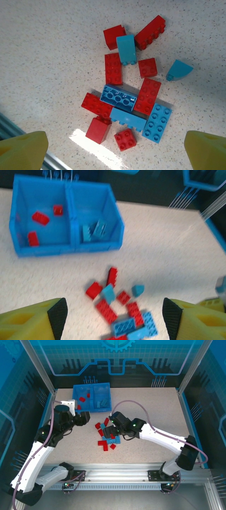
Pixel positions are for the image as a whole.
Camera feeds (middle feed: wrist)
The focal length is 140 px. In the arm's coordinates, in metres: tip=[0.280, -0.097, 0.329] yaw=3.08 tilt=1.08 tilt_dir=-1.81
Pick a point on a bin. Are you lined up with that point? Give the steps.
Bin: at (46, 250)
Where the gripper would land, going straight down: (77, 333)
Gap right in the image: about -0.119 m
Gap up in the image: about 0.193 m
Image right, in the arm's axes = (cos(yaw), sin(yaw)) = (cos(3.08), sin(3.08)) = (-0.998, 0.062)
Image up, in the arm's axes = (-sin(yaw), cos(yaw)) = (-0.062, -0.998)
Move = gap right * image right + gap up * image up = -0.119 * (-0.998, 0.062) + 0.193 * (-0.062, -0.998) = (0.107, -0.200) m
New position = tip + move = (0.280, -0.097) + (0.107, -0.200) = (0.387, -0.297) m
Distance to move = sqrt(0.107^2 + (-0.200)^2) = 0.227 m
Lined up (within 0.02 m)? 0.227 >= 0.02, so no
